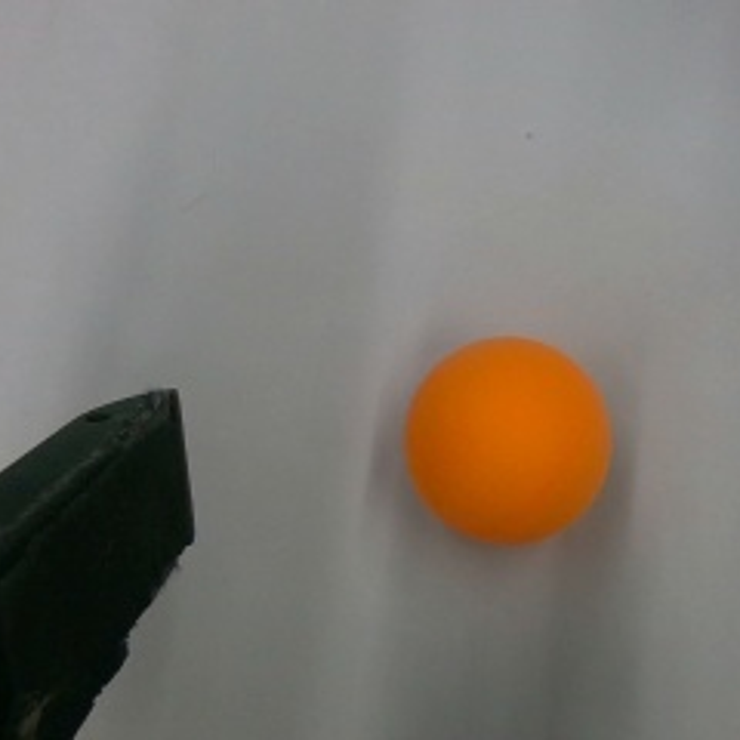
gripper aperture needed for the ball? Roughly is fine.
4 cm

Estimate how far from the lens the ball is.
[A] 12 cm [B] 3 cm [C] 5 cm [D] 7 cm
[A] 12 cm

